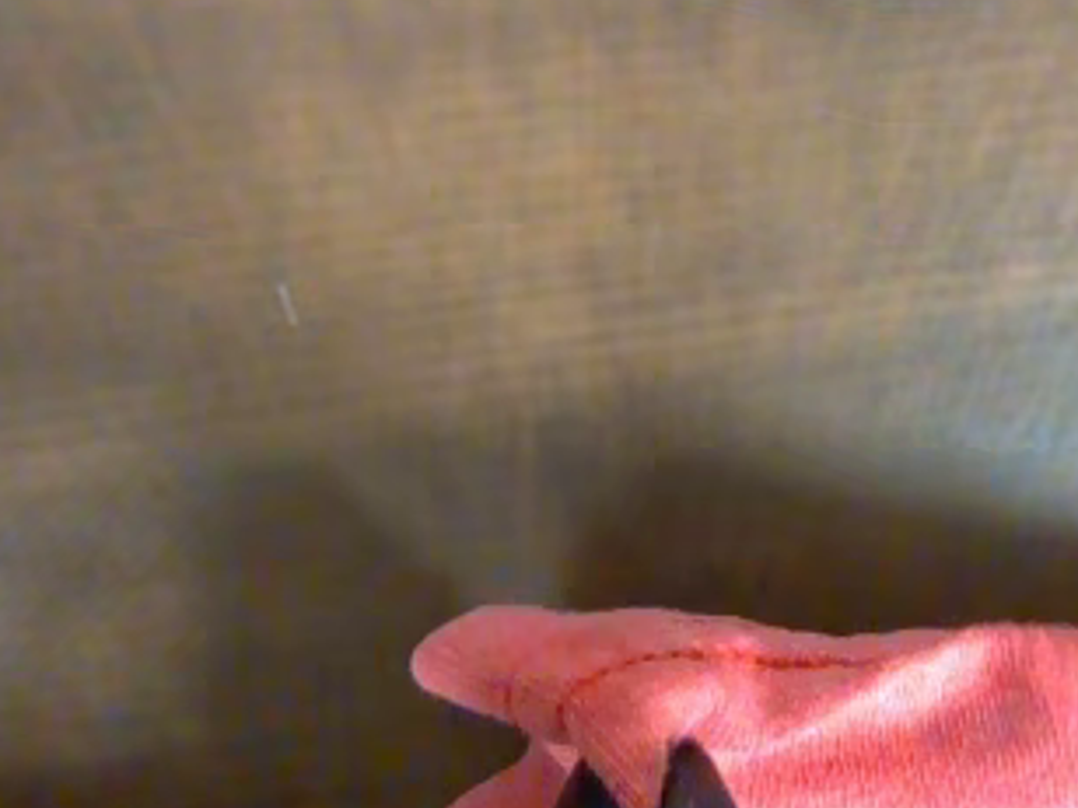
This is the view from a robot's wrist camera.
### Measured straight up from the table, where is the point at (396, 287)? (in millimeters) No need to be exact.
0 mm

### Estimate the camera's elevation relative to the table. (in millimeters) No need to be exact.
131 mm

